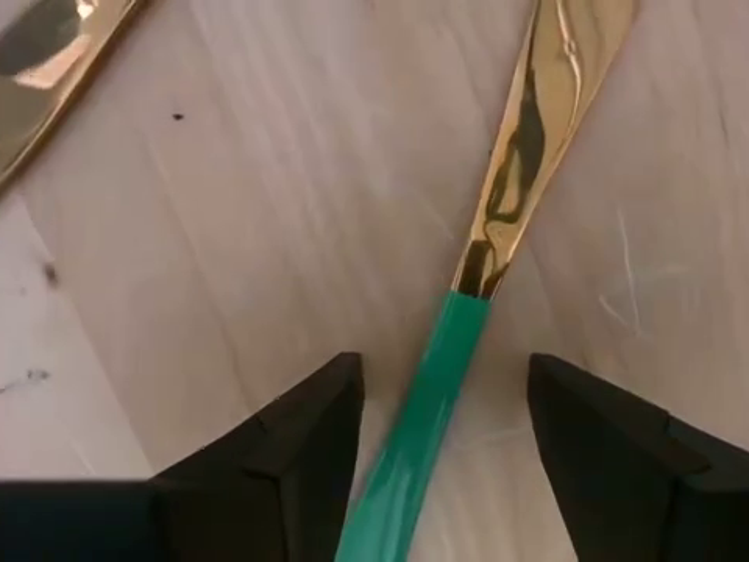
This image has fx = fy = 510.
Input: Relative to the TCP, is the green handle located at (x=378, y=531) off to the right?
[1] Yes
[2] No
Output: 2
